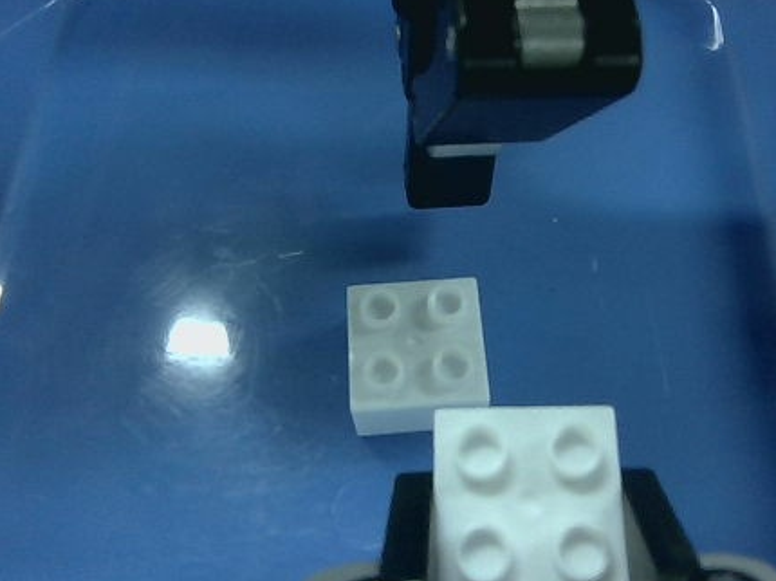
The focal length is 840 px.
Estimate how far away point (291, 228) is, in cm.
23.4
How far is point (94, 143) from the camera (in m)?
0.247
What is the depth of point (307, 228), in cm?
23.4
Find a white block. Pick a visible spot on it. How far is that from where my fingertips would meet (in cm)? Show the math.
Where the fingertips would meet: at (523, 524), depth: about 16.0 cm
White block: at (415, 331), depth: about 19.6 cm
Ahead = object depth - fingertip depth = 19.6 - 16.0 = 3.6 cm
Right of the fingertips: about -2.3 cm
Down from the fingertips: about -3.2 cm
Distance = sqrt(ahead^2 + right^2 + down^2) = sqrt(3.6^2 + (-2.3)^2 + (-3.2)^2) = 5.3 cm
